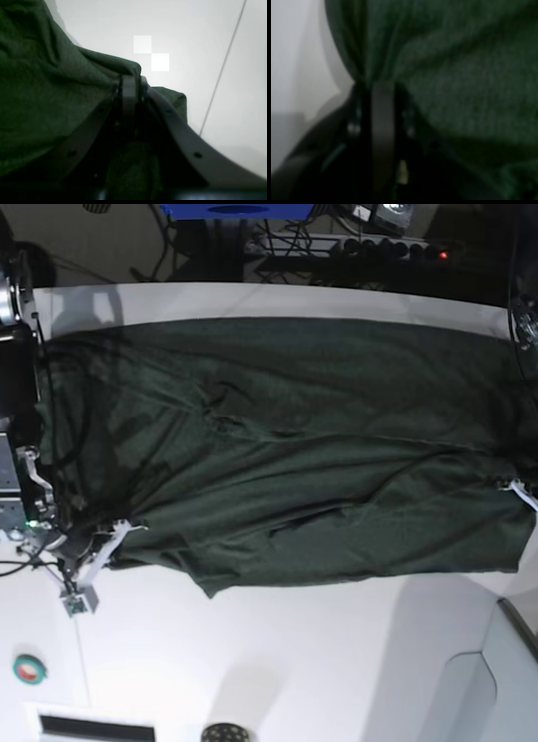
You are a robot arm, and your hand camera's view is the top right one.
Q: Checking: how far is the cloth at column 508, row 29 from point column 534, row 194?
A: I get 7.2 centimeters.
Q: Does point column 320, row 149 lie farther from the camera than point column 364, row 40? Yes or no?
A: no
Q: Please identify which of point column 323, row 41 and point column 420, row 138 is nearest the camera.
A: Closer: point column 420, row 138
